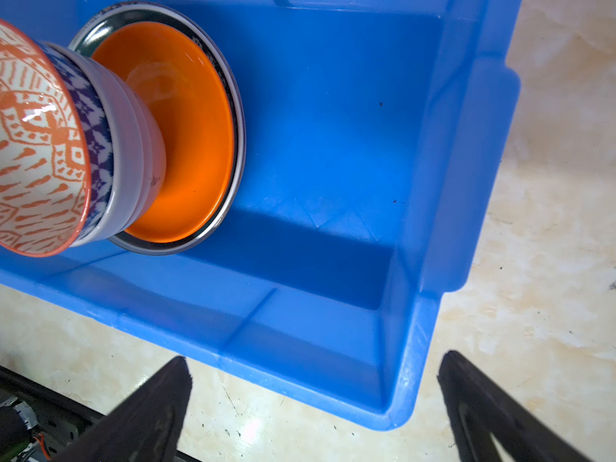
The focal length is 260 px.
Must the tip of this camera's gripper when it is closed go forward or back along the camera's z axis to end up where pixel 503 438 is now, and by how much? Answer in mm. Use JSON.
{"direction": "back", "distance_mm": 30}

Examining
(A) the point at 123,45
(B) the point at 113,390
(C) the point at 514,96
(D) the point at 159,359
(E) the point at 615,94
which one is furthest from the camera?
(B) the point at 113,390

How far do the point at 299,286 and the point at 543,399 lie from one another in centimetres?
21.1

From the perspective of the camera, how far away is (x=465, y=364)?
0.276ft

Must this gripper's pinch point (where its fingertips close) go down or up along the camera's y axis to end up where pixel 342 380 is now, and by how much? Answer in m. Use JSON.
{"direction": "down", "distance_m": 0.032}

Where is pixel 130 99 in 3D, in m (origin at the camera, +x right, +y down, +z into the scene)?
(-0.110, -0.077, 0.161)

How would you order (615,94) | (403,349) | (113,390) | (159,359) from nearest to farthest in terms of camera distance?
(403,349), (615,94), (159,359), (113,390)

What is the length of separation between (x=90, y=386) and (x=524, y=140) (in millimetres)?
527

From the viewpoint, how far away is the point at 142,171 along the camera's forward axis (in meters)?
0.165

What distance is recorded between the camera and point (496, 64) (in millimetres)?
98

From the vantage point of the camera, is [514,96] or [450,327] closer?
[514,96]

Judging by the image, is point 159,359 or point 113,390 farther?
point 113,390

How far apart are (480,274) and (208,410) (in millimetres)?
307

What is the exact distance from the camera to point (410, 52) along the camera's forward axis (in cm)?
18.2

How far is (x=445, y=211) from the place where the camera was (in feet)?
0.365

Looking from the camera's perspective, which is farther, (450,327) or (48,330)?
(48,330)

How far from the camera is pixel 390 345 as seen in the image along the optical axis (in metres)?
0.154

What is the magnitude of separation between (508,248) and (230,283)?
225mm

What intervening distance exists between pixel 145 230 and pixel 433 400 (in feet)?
0.921

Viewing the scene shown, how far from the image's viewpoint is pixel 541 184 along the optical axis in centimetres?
17.9

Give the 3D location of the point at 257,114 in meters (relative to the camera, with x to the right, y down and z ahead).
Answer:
(-0.043, -0.095, 0.223)

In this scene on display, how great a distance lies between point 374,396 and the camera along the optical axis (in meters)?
0.142

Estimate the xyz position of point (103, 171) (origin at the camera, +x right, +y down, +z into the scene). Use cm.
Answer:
(-11.0, -3.0, 14.1)

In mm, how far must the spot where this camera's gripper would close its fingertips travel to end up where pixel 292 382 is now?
59

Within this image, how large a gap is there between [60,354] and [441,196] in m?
0.480

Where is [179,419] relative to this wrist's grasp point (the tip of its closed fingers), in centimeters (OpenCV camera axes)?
(-4.5, 1.3, -0.4)

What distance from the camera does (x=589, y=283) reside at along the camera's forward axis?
0.597 ft
